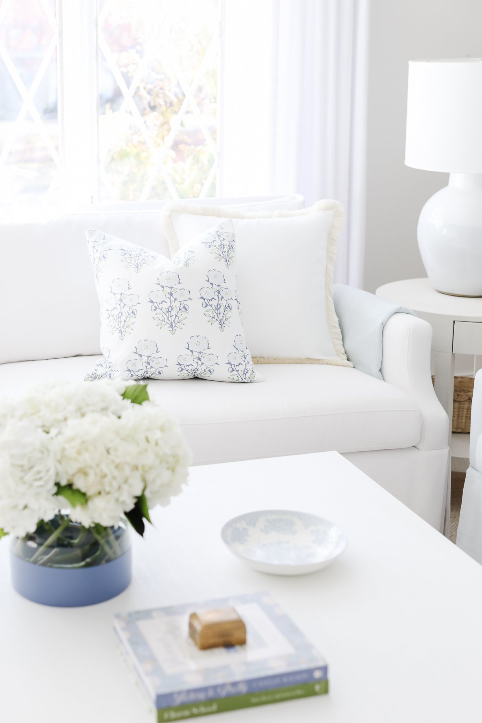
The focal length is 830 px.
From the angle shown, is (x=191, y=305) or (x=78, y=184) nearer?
(x=191, y=305)

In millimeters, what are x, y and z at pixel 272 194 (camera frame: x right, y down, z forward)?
(120, -636, 3146)

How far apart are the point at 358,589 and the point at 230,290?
1.09m

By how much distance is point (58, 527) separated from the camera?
3.52ft

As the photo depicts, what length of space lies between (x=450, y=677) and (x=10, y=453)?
58 centimetres

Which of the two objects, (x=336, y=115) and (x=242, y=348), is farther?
(x=336, y=115)

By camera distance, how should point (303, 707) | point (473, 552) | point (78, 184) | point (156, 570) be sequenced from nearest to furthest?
point (303, 707) < point (156, 570) < point (473, 552) < point (78, 184)

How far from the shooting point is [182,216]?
92.1 inches

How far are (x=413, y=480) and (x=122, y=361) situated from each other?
796mm

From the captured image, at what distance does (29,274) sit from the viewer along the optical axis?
2213 mm

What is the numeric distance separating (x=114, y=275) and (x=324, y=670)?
1.33 meters

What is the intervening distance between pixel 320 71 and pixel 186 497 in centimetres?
212

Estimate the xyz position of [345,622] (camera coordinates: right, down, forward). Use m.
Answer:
(0.14, 0.34, 1.09)

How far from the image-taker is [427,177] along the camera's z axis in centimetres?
348

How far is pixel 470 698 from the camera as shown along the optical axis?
943 mm

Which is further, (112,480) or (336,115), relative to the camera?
(336,115)

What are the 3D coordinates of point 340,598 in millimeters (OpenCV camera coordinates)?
(138, 328, 1144)

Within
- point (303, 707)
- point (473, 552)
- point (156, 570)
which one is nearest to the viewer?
point (303, 707)

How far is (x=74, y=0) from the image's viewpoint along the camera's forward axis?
113 inches

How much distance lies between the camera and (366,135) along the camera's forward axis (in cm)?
321

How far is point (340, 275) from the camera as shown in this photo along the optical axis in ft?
10.7

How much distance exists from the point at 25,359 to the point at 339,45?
1.73m

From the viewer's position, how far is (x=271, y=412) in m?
1.97
